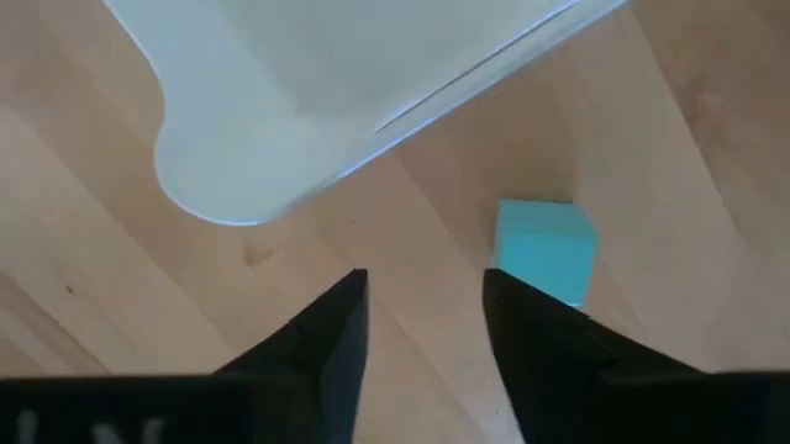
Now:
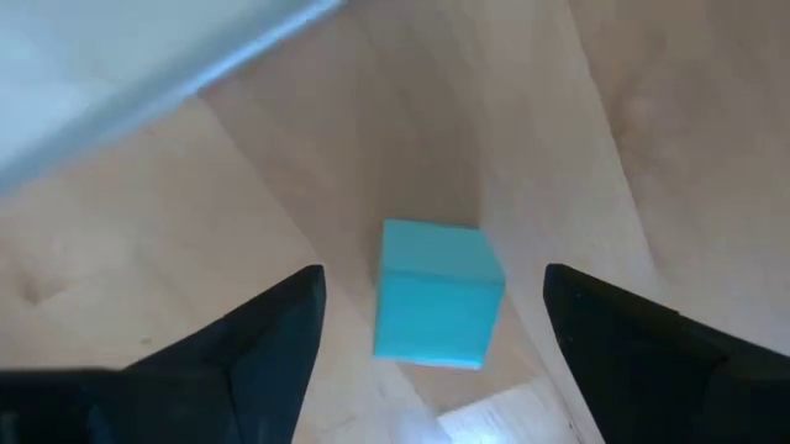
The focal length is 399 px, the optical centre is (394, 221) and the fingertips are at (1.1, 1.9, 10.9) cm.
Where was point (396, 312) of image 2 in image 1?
[513, 258]
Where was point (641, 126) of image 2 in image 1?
[712, 112]
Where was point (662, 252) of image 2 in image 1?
[737, 211]
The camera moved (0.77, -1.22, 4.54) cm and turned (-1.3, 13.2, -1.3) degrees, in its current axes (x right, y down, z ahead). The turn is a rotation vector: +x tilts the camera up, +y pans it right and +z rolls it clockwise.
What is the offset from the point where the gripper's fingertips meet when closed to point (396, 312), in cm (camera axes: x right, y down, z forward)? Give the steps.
Match in image 1: (513, 258)
Lens distortion: small
With the camera's turn undone = (513, 258) rotated by (1.3, -13.2, 1.3) degrees = (417, 249)
Shift in y = 249 - 312 = -63 px
Pixels from centre = 249 - 221 = 28 px
Depth = (focal length * move down - pixels from centre * move ahead) / shift = (399 * (-1.22) - 28 * 4.54) / (-63) = (-486.78 - 127.12) / (-63) = -613.9 / (-63) = 9.7 cm
Right of the camera = (x - centre x) * depth / focal length = (396 - 394) * 9.7 / 399 = 0.0 cm
Down from the camera = (y - centre y) * depth / focal length = (312 - 221) * 9.7 / 399 = 2.2 cm
From the fingertips = (right, down, depth) - fingertips = (0.0, 2.2, 9.7) - (1.1, 1.9, 10.9) = (-1.1, 0.3, -1.2) cm
If I closed now, would that point be between the fingertips? yes
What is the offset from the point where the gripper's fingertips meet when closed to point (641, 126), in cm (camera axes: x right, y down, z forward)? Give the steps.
Match in image 1: (712, 112)
Lens distortion: small
With the camera's turn undone = (712, 112) rotated by (1.3, -13.2, 1.3) degrees = (586, 123)
Shift in x = 586 - 641 = -55 px
Pixels from centre = 586 - 394 = 192 px
Depth = (focal length * move right - pixels from centre * move ahead) / shift = (399 * 0.77 - 192 * 4.54) / (-55) = (307.23 - 871.68) / (-55) = -564.45 / (-55) = 10.3 cm
Right of the camera = (x - centre x) * depth / focal length = (641 - 394) * 10.3 / 399 = 6.4 cm
Down from the camera = (y - centre y) * depth / focal length = (126 - 221) * 10.3 / 399 = -2.5 cm
From the fingertips = (right, down, depth) - fingertips = (6.4, -2.5, 10.3) - (1.1, 1.9, 10.9) = (5.3, -4.4, -0.6) cm
If I closed now, would that point be between the fingertips? no
